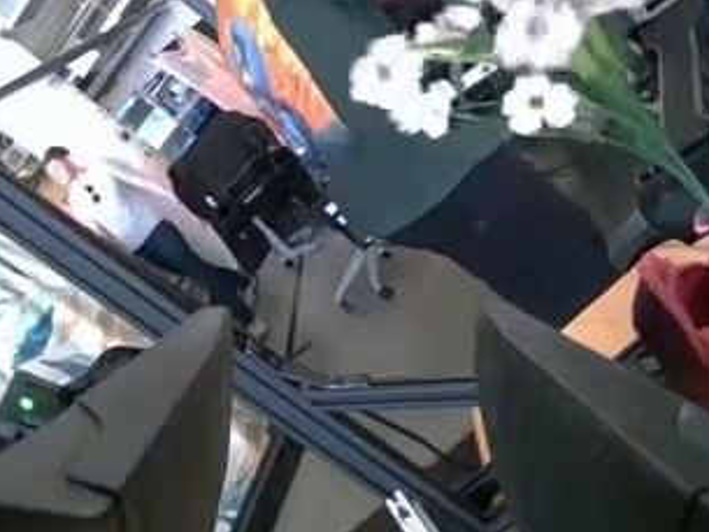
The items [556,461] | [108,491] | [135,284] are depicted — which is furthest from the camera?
[135,284]

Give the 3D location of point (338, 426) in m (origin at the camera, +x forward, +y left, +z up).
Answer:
(0.672, 0.016, -0.139)

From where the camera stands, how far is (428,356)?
291.4 centimetres

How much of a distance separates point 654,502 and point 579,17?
44.3cm

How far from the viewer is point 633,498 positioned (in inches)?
2.94

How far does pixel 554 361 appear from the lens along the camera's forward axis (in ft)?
0.290

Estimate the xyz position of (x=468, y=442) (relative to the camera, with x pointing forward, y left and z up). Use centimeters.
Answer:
(83.4, -11.9, -18.6)

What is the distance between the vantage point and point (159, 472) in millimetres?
64

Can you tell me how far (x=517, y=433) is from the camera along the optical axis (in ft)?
0.334

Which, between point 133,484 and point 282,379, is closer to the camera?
point 133,484

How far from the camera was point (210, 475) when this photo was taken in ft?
0.271

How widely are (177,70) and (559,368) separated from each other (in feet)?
17.325

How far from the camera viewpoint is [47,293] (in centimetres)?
311.2

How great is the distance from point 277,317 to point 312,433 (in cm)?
398.4

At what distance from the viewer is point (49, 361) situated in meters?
2.939

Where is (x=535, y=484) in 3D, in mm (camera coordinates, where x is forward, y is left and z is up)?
(98, -22, -27)

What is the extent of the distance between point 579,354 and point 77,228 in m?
0.573

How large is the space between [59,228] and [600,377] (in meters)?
0.575

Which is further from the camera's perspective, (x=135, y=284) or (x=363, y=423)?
(x=363, y=423)

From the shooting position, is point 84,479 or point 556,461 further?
point 556,461

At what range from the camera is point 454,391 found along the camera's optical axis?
2.171ft

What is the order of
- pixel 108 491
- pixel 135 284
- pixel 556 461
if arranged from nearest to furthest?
1. pixel 108 491
2. pixel 556 461
3. pixel 135 284

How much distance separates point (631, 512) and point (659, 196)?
1.770ft
